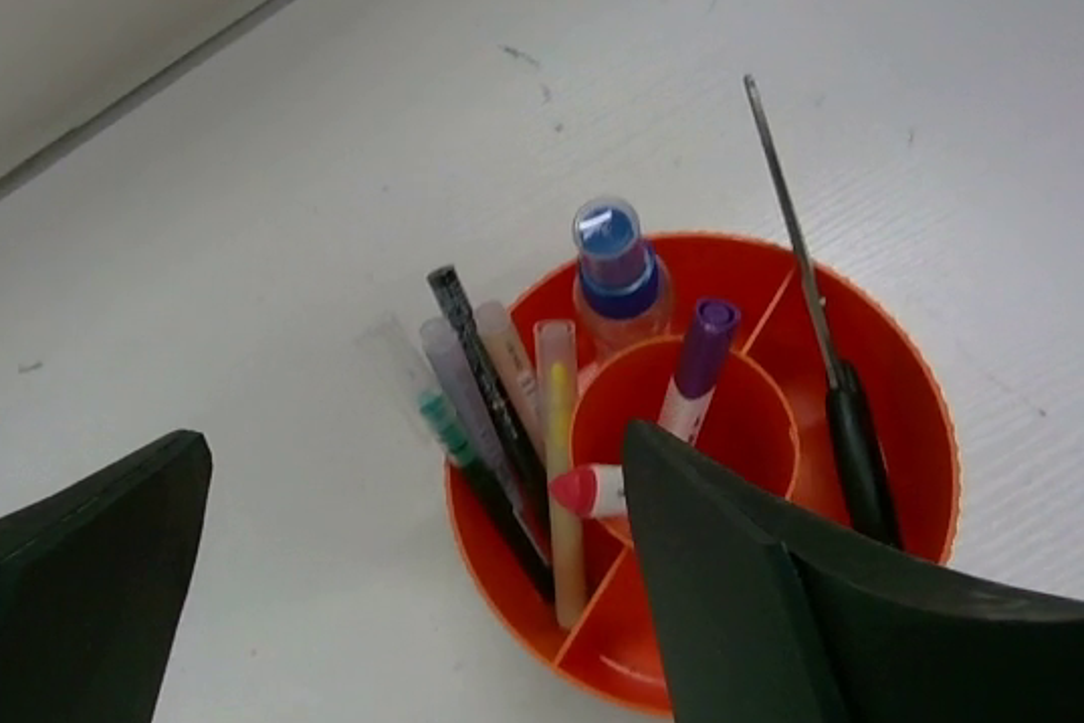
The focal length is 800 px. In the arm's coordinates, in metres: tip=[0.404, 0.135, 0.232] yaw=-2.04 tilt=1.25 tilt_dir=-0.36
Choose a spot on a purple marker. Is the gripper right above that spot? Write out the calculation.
Purple marker: pixel (713, 326)
Spot straight below the gripper: (553, 528)
Offset right in the picture ≈ 0.057 m
Offset up in the picture ≈ 0.040 m
Picture right, in the arm's axes = (cos(yaw), sin(yaw)) = (cos(-2.04), sin(-2.04)) = (-0.452, -0.892)
Picture up, in the arm's axes = (-sin(yaw), cos(yaw)) = (0.892, -0.452)
Move = offset right × picture right + offset up × picture up = 0.057 × (-0.452, -0.892) + 0.040 × (0.892, -0.452) = (0.010, -0.069) m
Goal = tip + move = (0.404, 0.135) + (0.010, -0.069) = (0.414, 0.066) m
Distance to move = √(0.010² + (-0.069)²) = 0.070 m
Lined up (within 0.02 m)? 0.070 ≥ 0.02, so no
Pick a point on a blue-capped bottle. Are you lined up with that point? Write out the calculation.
Blue-capped bottle: pixel (624, 295)
Spot straight below the gripper: (553, 528)
Offset right in the picture ≈ 0.035 m
Offset up in the picture ≈ 0.054 m
Picture right, in the arm's axes = (cos(yaw), sin(yaw)) = (cos(-2.04), sin(-2.04)) = (-0.452, -0.892)
Picture up, in the arm's axes = (-sin(yaw), cos(yaw)) = (0.892, -0.452)
Move = offset right × picture right + offset up × picture up = 0.035 × (-0.452, -0.892) + 0.054 × (0.892, -0.452) = (0.032, -0.056) m
Goal = tip + move = (0.404, 0.135) + (0.032, -0.056) = (0.436, 0.079) m
Distance to move = √(0.032² + (-0.056)²) = 0.064 m
Lined up (within 0.02 m)? 0.064 ≥ 0.02, so no
